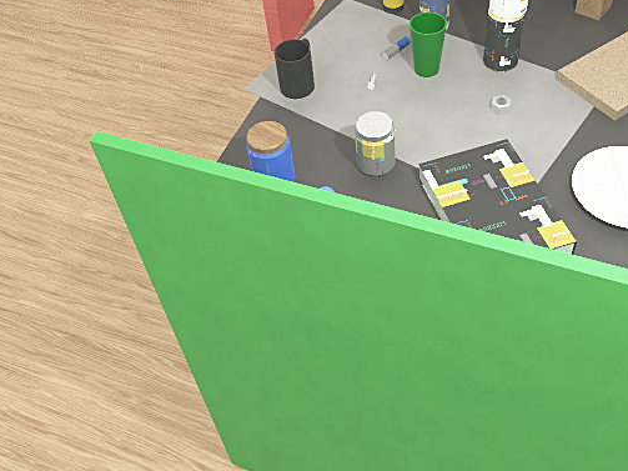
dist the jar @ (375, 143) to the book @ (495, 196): 21.2 centimetres
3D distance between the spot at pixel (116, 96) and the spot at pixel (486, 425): 208.7 centimetres
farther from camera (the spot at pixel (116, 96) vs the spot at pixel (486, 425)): the spot at pixel (116, 96)
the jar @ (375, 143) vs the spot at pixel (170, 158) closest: the spot at pixel (170, 158)
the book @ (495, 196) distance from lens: 121.9 centimetres
